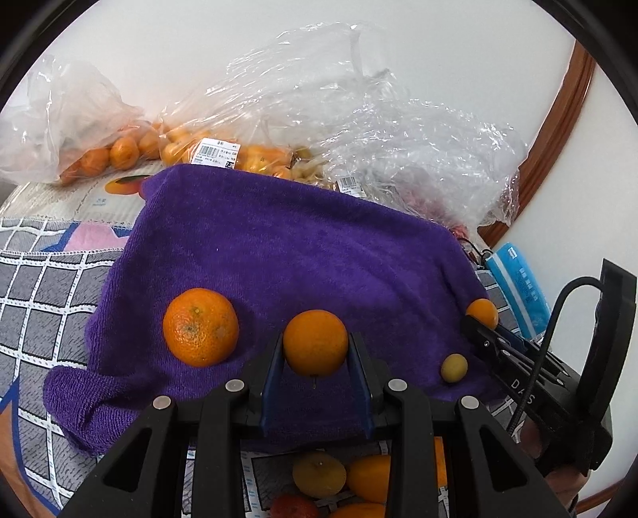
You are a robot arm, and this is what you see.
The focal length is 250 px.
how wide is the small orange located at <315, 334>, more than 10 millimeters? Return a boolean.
true
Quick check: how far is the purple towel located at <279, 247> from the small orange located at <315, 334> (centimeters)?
11 centimeters
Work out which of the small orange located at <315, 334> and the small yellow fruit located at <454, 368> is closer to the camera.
That would be the small orange.
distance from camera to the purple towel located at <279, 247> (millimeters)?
The camera is 203 millimeters from the purple towel located at <279, 247>.
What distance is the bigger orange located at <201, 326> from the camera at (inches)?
Close to 4 inches.
